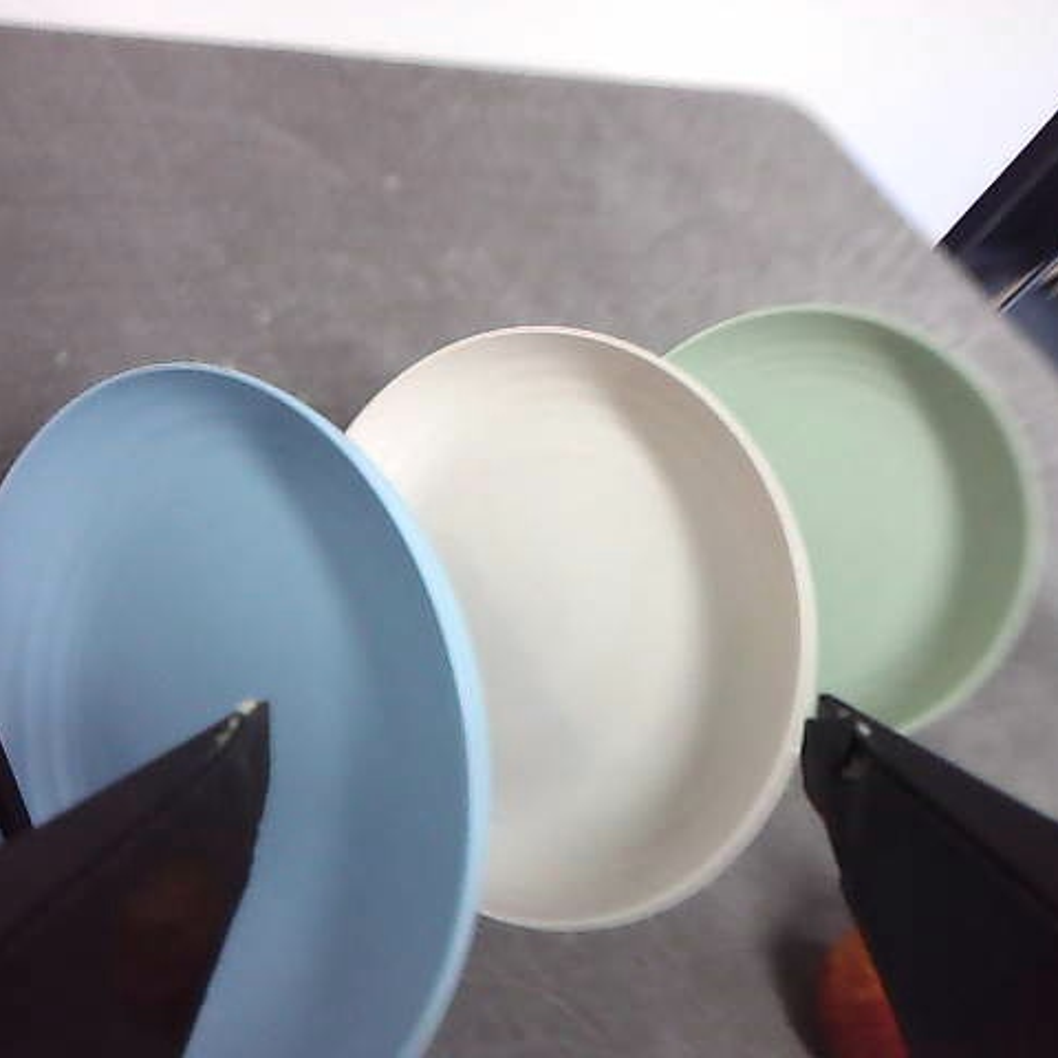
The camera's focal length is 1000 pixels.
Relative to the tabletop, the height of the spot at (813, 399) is 5.0 inches.
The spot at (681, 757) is 4.5 inches above the tabletop.
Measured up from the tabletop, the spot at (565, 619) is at 3.9 inches.
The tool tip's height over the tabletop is 10.0 inches.
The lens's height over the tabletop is 14.3 inches.
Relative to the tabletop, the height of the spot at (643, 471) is 5.9 inches.
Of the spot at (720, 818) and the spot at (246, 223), the spot at (720, 818) is higher.
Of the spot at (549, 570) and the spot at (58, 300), the spot at (58, 300) is lower.
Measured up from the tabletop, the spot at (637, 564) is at 5.1 inches.
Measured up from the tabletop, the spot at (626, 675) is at 4.3 inches.
